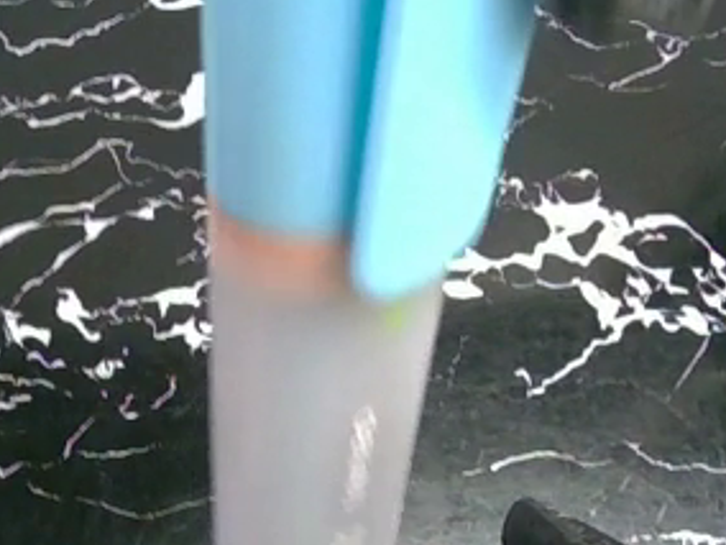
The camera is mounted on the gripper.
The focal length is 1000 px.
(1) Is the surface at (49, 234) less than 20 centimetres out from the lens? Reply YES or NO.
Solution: NO
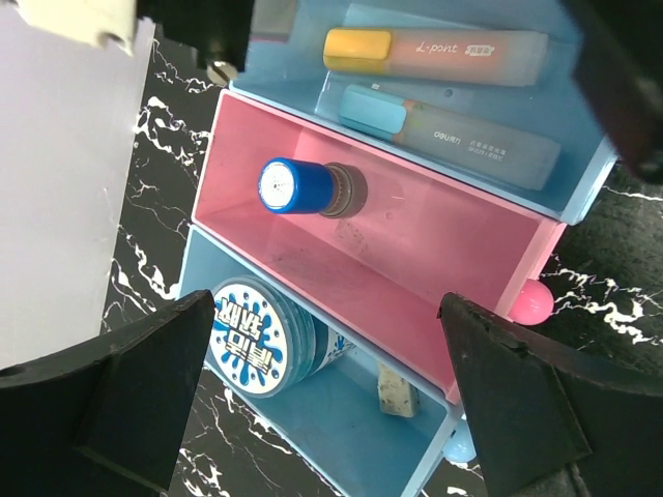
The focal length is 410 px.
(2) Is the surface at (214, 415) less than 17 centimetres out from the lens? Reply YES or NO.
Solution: NO
